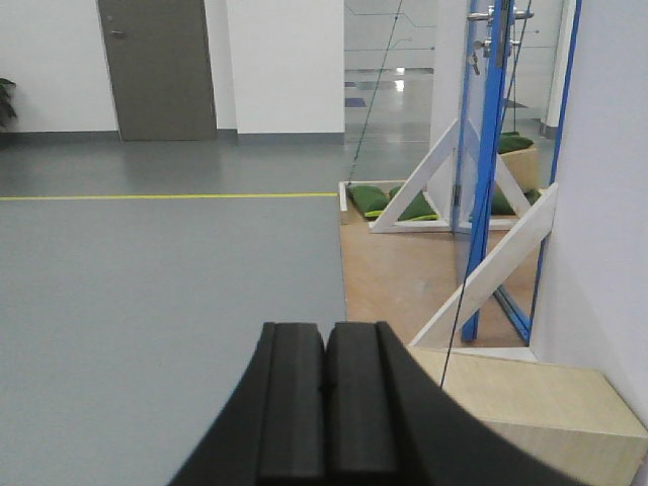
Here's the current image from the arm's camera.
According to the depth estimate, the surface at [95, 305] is 1.98 meters from the camera.
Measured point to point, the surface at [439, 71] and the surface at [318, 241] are 1.12 meters apart.
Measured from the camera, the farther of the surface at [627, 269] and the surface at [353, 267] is the surface at [353, 267].
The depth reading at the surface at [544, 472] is 0.07 meters.
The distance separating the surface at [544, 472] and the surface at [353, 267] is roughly 2.15 meters.
